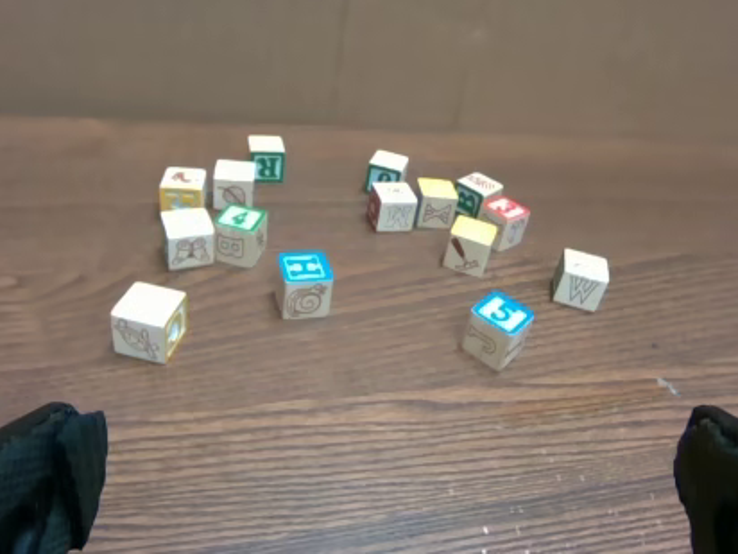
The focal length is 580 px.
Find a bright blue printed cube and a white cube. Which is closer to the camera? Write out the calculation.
Bright blue printed cube: at (498, 328), depth ≈ 34.5 cm
White cube: at (147, 314), depth ≈ 31.0 cm
Compare the depths: 31.0 < 34.5
Answer: white cube
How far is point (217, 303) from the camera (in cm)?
37.0
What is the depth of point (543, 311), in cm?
41.4
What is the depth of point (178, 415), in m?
0.30
